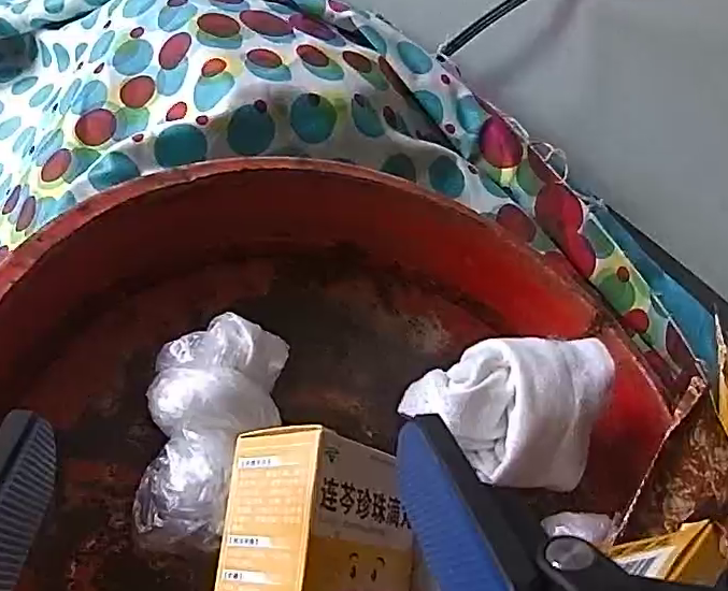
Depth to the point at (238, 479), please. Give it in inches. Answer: 6.5 in
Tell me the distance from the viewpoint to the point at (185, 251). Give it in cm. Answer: 24.5 cm
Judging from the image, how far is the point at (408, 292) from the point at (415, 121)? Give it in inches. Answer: 4.7 in
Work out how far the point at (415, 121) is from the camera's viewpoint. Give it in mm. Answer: 368 mm
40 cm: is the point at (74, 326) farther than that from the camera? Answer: no
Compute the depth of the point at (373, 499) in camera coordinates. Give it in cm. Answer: 17.2 cm
